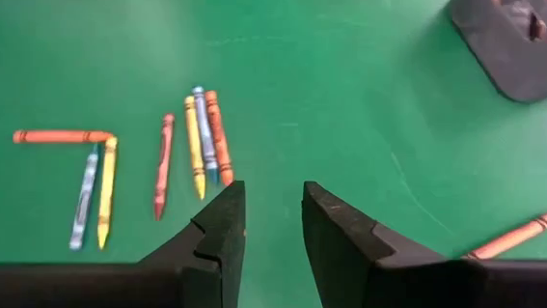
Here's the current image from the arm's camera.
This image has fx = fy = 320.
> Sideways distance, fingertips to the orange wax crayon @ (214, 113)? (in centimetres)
left by 4.2 centimeters
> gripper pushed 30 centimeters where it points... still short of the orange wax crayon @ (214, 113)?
no
